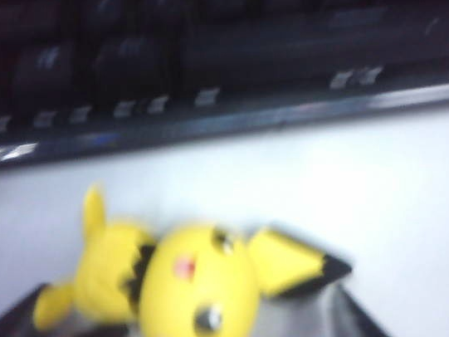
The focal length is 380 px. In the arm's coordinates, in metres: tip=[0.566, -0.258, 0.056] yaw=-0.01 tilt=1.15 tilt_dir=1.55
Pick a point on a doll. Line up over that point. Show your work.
Doll: pixel (179, 275)
Going straight down, the gripper lands at: (190, 289)
Gap right in the image ≈ -0.002 m
Gap up in the image ≈ -0.001 m
Image right, in the arm's axes = (cos(yaw), sin(yaw)) = (cos(-0.01), sin(-0.01)) = (1.000, -0.010)
Image up, in the arm's axes = (-sin(yaw), cos(yaw)) = (0.010, 1.000)
Move = gap right · image right + gap up · image up = -0.002 · (1.000, -0.010) + (-0.001) · (0.010, 1.000) = (-0.002, -0.001) m
New position = tip + move = (0.566, -0.258) + (-0.002, -0.001) = (0.564, -0.259) m
Length of the move = √((-0.002)² + (-0.001)²) = 0.002 m
Lined up already (within 0.02 m)? 0.002 < 0.02, so yes
